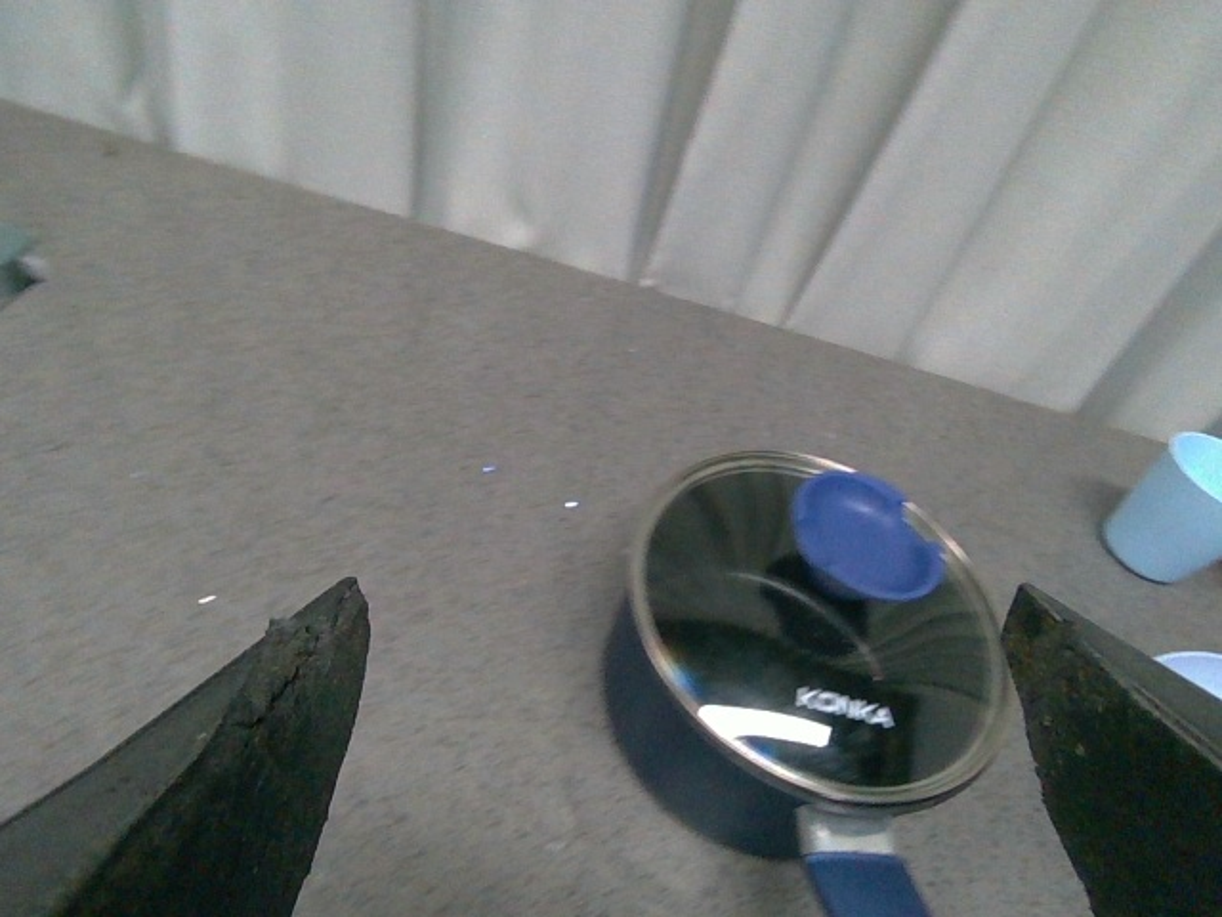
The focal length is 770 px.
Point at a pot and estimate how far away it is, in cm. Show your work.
Position in the image: (791, 715)
Edges: (629, 594), (989, 758)
Size in pixels = √((989 − 629)² + (758 − 594)²) = 396 px
True size ≈ 15.0 cm
Depth = focal length × true size ÷ size in pixels = 770 × 15.0 ÷ 396 = 29.2 cm
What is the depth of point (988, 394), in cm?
64.1
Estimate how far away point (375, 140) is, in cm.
58.1
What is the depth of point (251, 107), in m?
0.579
